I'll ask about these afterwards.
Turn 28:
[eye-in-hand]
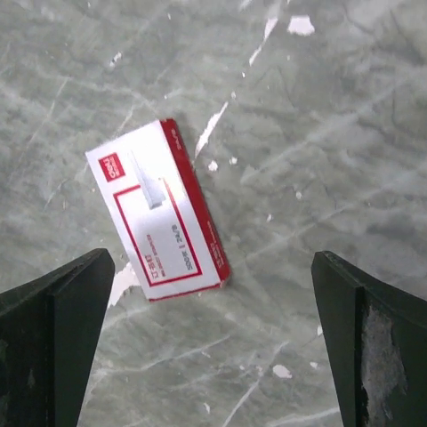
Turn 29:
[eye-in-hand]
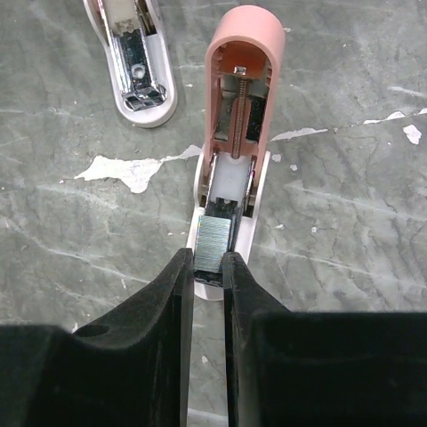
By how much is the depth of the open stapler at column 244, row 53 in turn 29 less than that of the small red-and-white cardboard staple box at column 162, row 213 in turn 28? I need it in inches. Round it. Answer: 2
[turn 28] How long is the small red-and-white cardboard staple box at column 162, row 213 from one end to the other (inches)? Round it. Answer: 3
